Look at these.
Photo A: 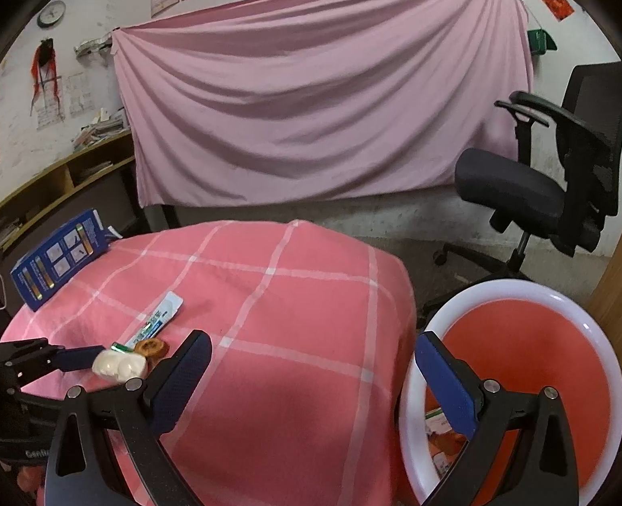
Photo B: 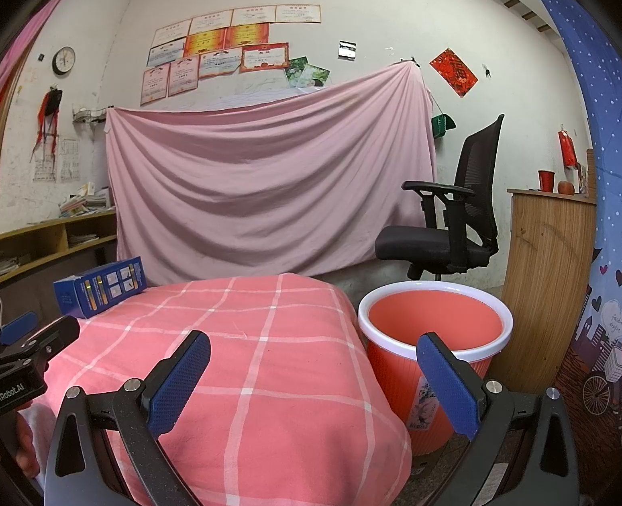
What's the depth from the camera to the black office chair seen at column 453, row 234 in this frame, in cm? 64.9 centimetres
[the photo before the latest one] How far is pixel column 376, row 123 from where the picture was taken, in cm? 81.5 centimetres
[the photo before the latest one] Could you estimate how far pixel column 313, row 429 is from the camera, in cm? 11.2 centimetres
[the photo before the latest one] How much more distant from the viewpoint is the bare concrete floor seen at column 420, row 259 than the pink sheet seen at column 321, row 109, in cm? 18.8 centimetres
